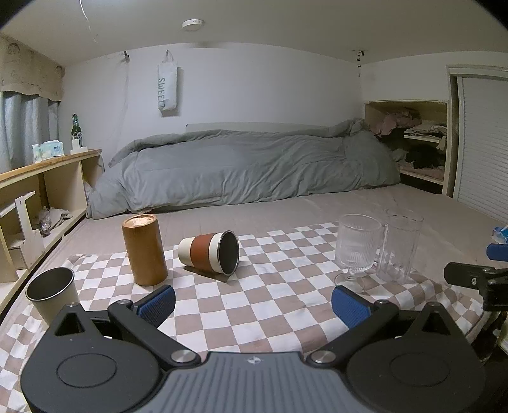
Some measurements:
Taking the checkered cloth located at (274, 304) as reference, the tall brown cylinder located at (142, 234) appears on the left side in the photo.
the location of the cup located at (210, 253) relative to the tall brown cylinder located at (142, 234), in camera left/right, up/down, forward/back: 5 in to the right, 1 in down and 1 in forward
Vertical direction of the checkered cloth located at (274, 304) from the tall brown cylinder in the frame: down
